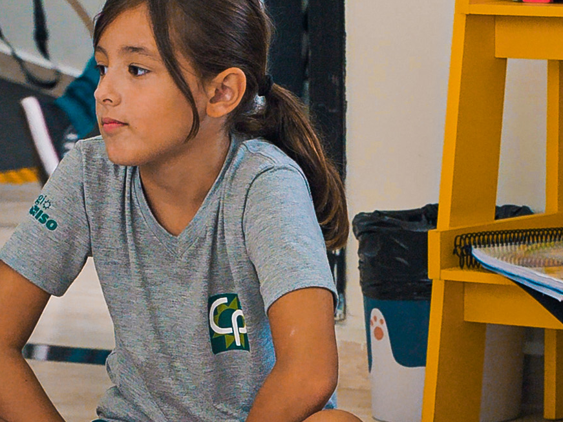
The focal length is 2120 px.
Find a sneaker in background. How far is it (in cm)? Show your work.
Location: (48, 133)
Edges: (39, 95), (53, 173)
Apparent span = √((53 - 39)² + (173 - 95)²) = 79 px
True span ≈ 15.4 cm
Depth = focal length · true span / apparent span = 2120 · 15.4 / 79 = 413.3 cm
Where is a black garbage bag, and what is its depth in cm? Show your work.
Location: (402, 250)
Edges: (360, 271), (529, 207)
Apparent span = √((529 - 360)² + (271 - 207)²) = 181 px
True span ≈ 24.6 cm
Depth = focal length · true span / apparent span = 2120 · 24.6 / 181 = 288.1 cm
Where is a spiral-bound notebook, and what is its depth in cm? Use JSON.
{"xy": [556, 258], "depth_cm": 274.9}
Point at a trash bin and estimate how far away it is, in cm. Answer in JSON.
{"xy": [410, 319], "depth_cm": 290.7}
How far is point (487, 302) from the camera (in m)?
2.784
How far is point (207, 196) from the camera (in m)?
2.262
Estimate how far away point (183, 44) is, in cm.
224.0
